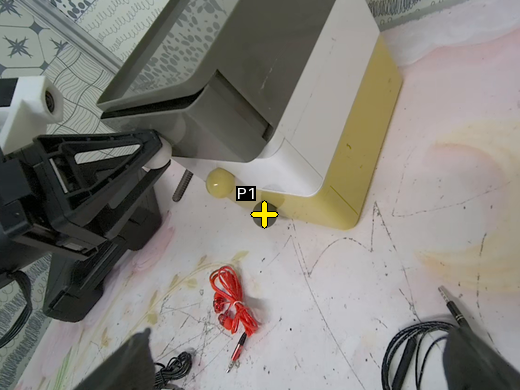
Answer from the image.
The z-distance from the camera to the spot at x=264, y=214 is 0.354 meters.
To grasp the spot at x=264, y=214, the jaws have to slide left.
